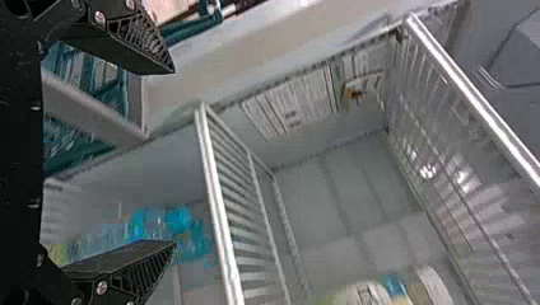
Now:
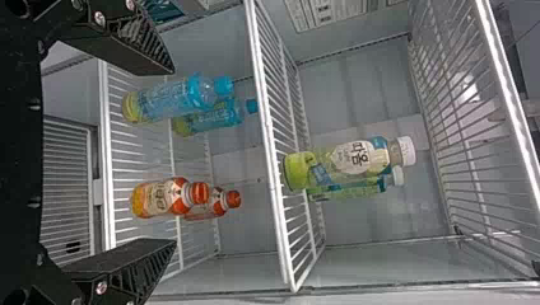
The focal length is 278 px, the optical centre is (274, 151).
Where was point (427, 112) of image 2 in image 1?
[429, 207]
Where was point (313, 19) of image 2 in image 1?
[282, 126]
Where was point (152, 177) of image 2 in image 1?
out of view
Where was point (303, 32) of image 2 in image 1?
[273, 139]
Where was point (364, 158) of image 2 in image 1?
out of view
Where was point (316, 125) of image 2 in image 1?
[305, 237]
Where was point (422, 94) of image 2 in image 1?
[417, 188]
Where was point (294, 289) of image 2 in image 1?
out of view
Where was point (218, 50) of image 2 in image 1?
[179, 169]
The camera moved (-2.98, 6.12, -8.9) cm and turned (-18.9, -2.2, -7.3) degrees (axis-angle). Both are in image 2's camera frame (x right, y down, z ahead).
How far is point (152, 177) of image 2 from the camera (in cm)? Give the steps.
Same point in image 1: out of view, so can't triangulate
Depth ~ 54.3 cm
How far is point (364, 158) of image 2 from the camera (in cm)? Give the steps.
Same point in image 1: out of view, so can't triangulate
Depth ~ 36.7 cm
